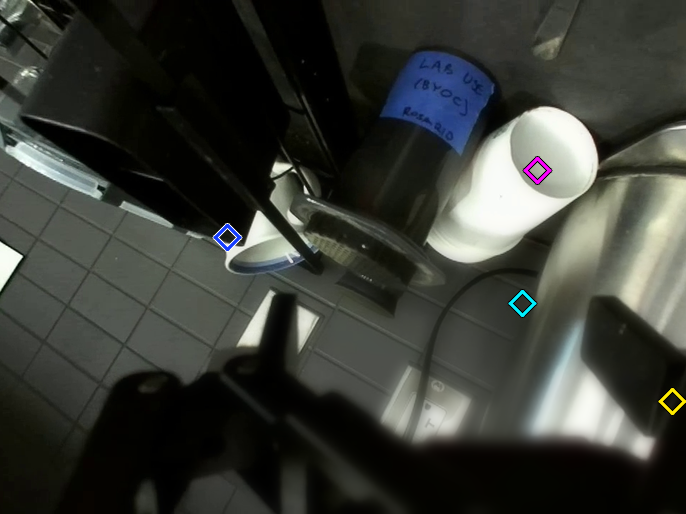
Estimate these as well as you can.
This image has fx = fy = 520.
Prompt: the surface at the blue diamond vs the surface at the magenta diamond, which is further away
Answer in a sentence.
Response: The surface at the blue diamond is farther.

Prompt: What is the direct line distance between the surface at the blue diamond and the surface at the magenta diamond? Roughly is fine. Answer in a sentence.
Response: The distance is about 0.19 m.

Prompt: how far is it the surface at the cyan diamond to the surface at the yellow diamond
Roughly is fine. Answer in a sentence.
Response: That's roughly 0.37 m.

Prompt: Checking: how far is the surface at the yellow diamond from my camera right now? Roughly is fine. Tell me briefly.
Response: Close to 0.10 m.

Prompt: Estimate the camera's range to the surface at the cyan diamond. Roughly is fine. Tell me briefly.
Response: 0.46 m, roughly.

